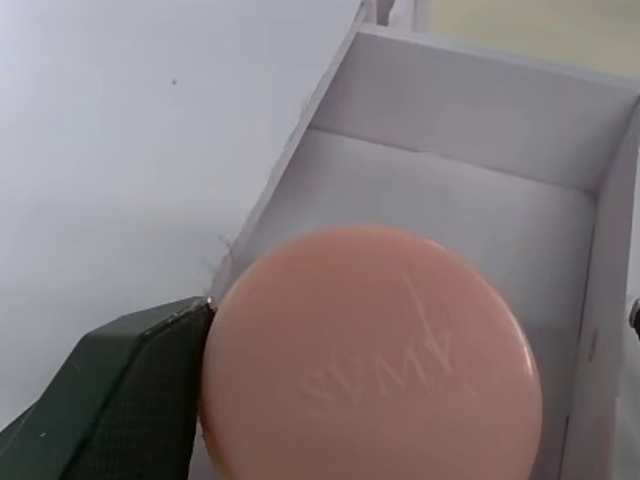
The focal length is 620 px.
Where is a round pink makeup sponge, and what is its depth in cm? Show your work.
Location: (372, 394)
Edges: (201, 400), (541, 400)
Apparent size = 541 - 201 = 340 px
Actual size ~ 4.8 cm
Depth = focal length * actual size / apparent size = 620 * 4.8 / 340 = 8.8 cm
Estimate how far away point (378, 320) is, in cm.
9.1
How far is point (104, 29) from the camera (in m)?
0.163
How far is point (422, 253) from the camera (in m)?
0.096
